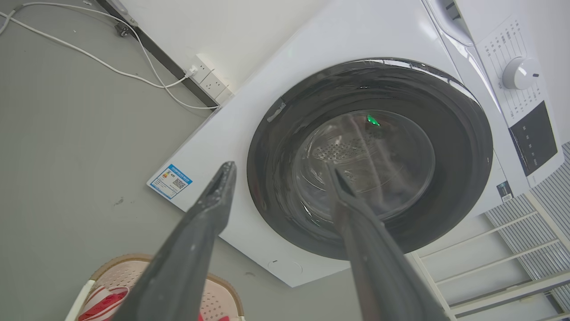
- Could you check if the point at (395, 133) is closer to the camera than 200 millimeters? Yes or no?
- no
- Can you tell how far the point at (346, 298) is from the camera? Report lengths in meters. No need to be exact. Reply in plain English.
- Looking through the camera, the point at (346, 298) is about 1.04 meters away.
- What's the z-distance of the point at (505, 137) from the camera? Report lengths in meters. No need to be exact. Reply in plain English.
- Seen from the camera, the point at (505, 137) lies at a depth of 0.43 meters.
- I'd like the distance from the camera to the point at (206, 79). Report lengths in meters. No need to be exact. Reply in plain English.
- The range from the camera to the point at (206, 79) is 1.04 meters.
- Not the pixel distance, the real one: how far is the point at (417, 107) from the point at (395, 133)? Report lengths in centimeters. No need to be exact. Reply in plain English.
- Straight-line distance, the point at (417, 107) to the point at (395, 133): 8 centimeters.
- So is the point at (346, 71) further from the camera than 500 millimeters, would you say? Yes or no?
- no
